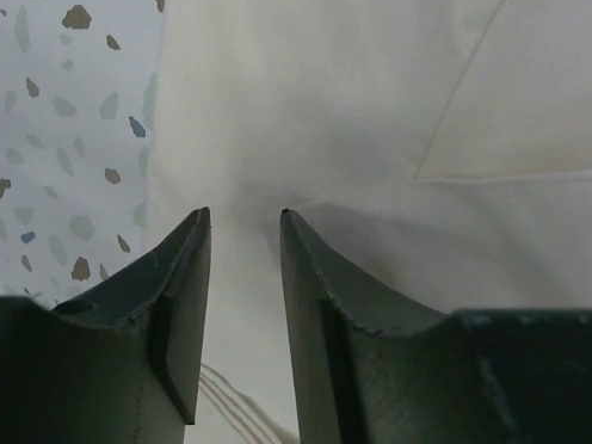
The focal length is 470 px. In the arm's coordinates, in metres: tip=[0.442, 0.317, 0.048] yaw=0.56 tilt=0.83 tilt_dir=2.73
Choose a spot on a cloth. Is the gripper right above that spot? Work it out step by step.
Cloth: at (390, 65)
Spot straight below the gripper: (284, 199)
Error right in the image ≈ 0.036 m
Error up in the image ≈ 0.048 m
Image right, in the arm's axes = (cos(yaw), sin(yaw)) = (cos(0.56), sin(0.56)) = (0.847, 0.531)
Image up, in the arm's axes = (-sin(yaw), cos(yaw)) = (-0.531, 0.847)
Move = error right × image right + error up × image up = 0.036 × (0.847, 0.531) + 0.048 × (-0.531, 0.847) = (0.005, 0.060) m
New position = tip + move = (0.442, 0.317) + (0.005, 0.060) = (0.447, 0.377) m
Distance to move = √(0.005² + 0.060²) = 0.060 m
Lined up (within 0.02 m)? 0.060 ≥ 0.02, so no
